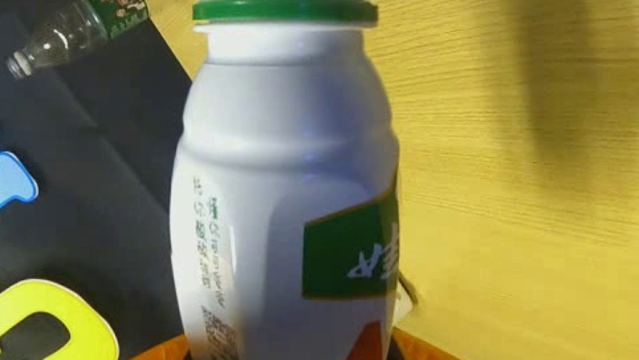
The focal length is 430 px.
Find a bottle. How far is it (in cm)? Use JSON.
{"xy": [285, 219], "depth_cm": 8.3}
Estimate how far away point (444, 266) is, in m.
0.50
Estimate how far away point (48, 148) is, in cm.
67.6
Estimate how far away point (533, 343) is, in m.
0.43
